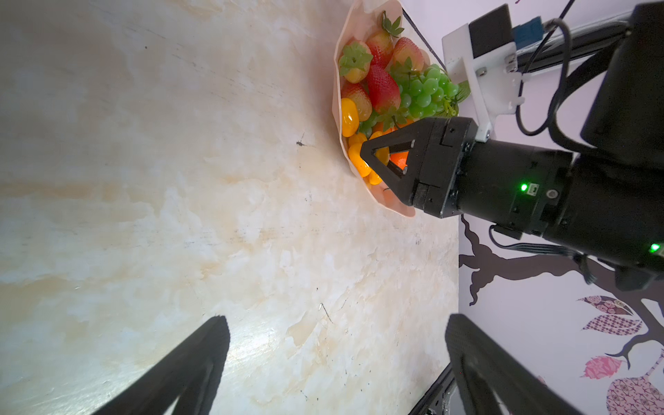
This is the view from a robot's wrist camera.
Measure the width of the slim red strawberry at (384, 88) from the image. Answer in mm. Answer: 33 mm
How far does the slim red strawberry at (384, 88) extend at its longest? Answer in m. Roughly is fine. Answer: 0.05 m
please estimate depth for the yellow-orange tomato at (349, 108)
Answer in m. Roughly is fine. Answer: 0.25 m
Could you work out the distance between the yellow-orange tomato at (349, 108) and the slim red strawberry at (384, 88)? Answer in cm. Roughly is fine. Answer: 6 cm
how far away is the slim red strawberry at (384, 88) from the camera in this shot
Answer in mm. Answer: 274 mm
